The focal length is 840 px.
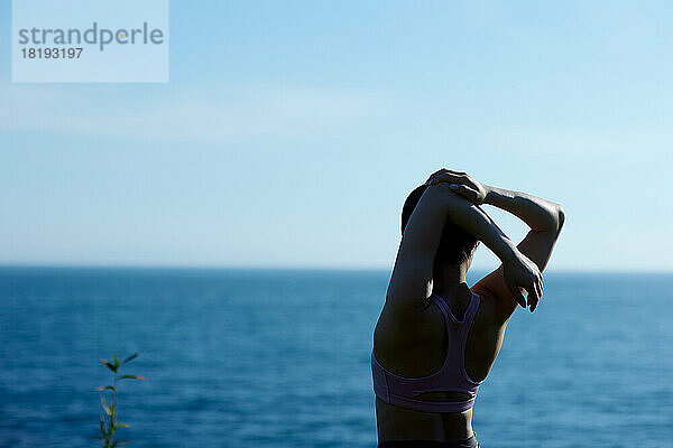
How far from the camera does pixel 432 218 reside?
334cm

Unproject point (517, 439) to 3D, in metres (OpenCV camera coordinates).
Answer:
(8.77, 10.46, 40.50)

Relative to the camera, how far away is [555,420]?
45.8 m

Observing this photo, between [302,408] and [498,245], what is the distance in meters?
45.0

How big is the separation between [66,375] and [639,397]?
37451mm

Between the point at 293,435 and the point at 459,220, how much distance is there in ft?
125

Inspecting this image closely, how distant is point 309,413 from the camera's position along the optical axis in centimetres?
4506

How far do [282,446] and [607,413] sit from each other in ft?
69.9

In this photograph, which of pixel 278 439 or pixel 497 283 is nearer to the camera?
pixel 497 283

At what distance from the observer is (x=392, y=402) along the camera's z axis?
11.7 ft

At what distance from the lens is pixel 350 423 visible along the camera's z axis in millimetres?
42219

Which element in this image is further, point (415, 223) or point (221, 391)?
point (221, 391)

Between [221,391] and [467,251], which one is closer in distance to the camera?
[467,251]

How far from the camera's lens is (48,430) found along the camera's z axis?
38594mm

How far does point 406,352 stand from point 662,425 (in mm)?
45372

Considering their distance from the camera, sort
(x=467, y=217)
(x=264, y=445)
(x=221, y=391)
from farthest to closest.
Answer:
(x=221, y=391), (x=264, y=445), (x=467, y=217)

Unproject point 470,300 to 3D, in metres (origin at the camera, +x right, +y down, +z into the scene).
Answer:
(0.57, 0.33, 3.58)

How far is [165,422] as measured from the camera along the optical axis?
41750 mm

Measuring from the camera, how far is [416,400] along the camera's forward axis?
3523mm

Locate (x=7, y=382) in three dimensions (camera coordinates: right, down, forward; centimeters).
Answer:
(-2067, 996, 5250)

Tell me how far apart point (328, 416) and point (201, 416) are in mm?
6666

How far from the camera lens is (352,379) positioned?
5731 centimetres

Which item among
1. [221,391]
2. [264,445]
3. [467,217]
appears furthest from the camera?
[221,391]
